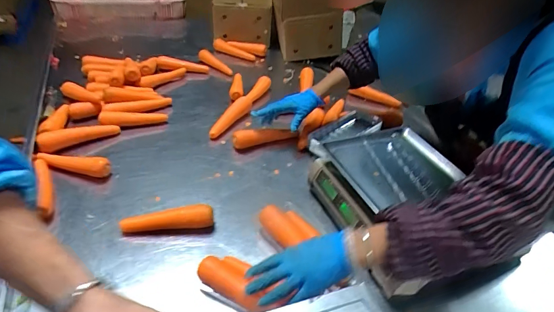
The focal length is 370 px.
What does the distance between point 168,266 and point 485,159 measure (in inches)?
21.41

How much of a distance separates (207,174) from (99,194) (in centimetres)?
24.1

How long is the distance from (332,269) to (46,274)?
35.7 cm

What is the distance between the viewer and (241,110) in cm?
105.4

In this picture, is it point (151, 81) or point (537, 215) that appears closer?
point (537, 215)

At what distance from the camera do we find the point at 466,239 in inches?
18.43

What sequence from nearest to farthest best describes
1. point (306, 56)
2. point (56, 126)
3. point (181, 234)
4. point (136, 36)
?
point (181, 234)
point (56, 126)
point (306, 56)
point (136, 36)

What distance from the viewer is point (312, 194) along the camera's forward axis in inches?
32.94

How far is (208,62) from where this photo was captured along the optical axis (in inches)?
52.15

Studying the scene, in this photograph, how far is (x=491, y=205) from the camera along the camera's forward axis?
0.470 m

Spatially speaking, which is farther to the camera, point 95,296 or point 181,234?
point 181,234

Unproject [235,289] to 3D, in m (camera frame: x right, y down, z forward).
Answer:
(-0.069, 0.219, 0.607)

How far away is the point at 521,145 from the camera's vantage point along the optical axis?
0.485 meters

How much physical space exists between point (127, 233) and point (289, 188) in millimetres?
363

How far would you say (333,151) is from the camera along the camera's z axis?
790 millimetres

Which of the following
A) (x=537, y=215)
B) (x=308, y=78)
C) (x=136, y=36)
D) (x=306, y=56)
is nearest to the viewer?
(x=537, y=215)

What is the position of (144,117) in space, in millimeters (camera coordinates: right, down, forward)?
(-354, -103, 986)

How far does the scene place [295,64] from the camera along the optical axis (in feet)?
4.683

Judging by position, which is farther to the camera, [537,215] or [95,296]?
[537,215]

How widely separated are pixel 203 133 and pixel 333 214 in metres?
0.436

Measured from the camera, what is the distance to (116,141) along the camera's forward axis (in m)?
0.935

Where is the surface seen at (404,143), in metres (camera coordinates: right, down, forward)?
(0.280, -0.028, 0.806)

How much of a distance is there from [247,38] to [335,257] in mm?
1166
